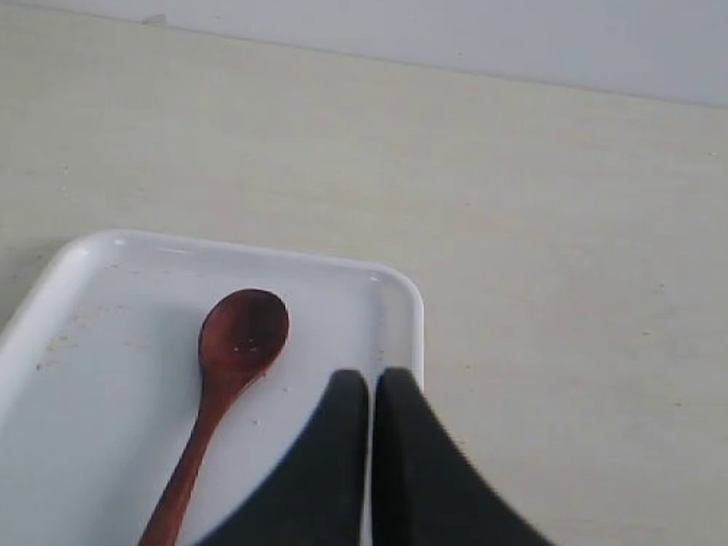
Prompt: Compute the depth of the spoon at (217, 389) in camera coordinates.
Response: 33.3 cm

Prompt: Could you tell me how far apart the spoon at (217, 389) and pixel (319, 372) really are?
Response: 5.2 cm

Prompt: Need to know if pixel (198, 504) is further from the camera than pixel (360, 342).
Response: No

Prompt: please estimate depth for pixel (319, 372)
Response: 36.1 cm

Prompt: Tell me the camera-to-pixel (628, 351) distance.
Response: 39.8 cm

